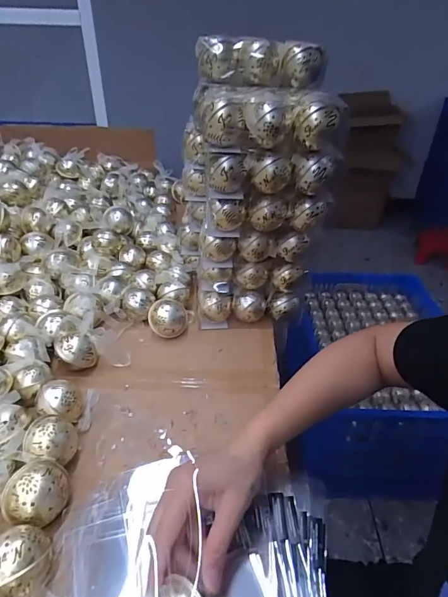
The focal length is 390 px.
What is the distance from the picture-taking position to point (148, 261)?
743 millimetres

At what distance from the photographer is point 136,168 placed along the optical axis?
1.04 metres

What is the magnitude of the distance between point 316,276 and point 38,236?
1025 mm

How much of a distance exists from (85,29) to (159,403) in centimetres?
93.7

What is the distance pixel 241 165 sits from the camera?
1.605 ft

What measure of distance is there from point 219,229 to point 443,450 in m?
0.97

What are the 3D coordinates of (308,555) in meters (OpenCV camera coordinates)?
(0.078, 0.239, 0.365)

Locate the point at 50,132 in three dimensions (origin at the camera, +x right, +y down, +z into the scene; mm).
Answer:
(-473, -454, 1072)

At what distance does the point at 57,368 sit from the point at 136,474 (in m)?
0.20

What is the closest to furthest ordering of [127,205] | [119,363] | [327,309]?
[119,363]
[127,205]
[327,309]

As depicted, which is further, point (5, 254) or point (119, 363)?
point (5, 254)

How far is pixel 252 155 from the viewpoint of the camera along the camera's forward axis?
19.16 inches

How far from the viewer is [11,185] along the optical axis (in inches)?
29.44

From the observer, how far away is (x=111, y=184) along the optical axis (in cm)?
92.5

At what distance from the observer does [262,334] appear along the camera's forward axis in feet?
2.10

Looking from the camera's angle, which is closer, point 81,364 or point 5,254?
point 81,364

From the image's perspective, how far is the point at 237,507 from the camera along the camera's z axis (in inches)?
13.31

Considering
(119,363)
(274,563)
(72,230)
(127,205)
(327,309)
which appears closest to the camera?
(274,563)

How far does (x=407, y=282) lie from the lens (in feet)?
5.00

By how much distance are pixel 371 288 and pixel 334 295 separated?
0.16 metres

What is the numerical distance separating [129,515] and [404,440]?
0.94m

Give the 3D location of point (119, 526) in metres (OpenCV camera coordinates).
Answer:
(-0.099, 0.216, 0.371)

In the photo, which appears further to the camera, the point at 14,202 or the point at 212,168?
the point at 14,202
